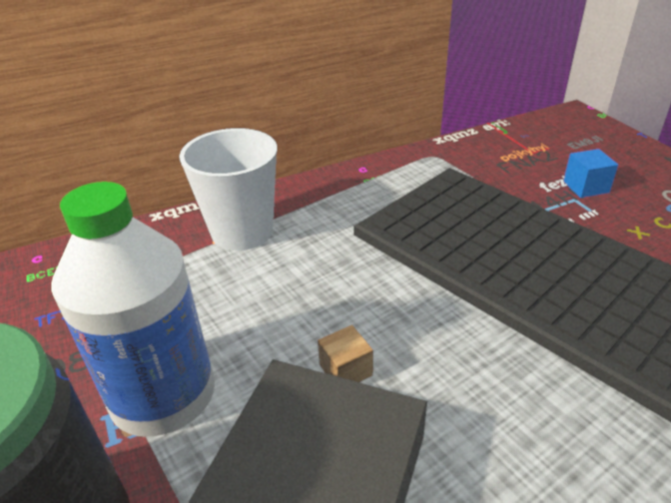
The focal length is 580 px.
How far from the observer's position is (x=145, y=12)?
2.305 feet

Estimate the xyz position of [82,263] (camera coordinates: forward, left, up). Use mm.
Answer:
(279, 121, -6)

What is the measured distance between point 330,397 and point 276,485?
57 millimetres

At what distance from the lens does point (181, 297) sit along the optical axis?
30.7cm

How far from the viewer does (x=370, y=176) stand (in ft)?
1.860

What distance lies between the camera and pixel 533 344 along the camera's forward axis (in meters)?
0.388

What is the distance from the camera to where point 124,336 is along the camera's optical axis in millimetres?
291

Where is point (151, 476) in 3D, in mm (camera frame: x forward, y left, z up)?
(326, 103, -126)

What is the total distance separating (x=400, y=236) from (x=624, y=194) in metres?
0.231

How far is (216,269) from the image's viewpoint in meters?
0.461

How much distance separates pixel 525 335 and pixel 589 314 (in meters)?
0.045

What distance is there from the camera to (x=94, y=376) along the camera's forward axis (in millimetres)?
321

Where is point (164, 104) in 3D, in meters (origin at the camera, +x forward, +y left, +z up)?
(0.775, 0.228, 0.197)

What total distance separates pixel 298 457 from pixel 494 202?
296 millimetres

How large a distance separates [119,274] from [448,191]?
1.027 feet

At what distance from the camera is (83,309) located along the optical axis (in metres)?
0.281

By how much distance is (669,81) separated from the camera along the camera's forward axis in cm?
188.3
